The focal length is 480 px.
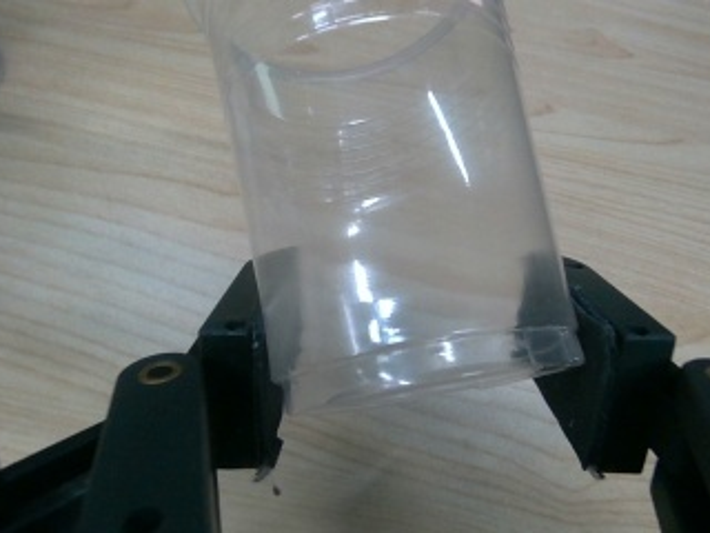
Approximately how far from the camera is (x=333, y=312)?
7.2 cm

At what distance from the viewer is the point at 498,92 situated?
79 mm

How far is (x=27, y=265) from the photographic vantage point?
0.517ft

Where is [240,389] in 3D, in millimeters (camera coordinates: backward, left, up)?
(-75, 18, -19)

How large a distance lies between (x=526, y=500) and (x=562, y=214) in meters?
0.111

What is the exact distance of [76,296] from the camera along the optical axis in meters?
0.154

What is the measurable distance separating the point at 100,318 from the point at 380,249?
0.379 feet

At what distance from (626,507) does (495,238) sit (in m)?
0.115

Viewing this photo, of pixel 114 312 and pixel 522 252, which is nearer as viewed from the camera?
pixel 522 252

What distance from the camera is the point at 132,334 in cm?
15.0

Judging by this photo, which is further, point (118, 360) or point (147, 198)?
point (147, 198)

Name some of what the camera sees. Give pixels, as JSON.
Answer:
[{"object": "clear plastic cup", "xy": [404, 209]}]

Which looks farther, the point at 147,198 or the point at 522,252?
the point at 147,198

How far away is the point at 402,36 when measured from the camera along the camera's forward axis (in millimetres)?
77

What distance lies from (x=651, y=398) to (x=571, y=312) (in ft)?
0.057

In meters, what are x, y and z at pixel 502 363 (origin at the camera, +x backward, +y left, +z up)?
(-0.070, -0.022, -0.014)

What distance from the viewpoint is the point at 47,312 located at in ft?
0.493

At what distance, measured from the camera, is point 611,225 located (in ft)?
0.639
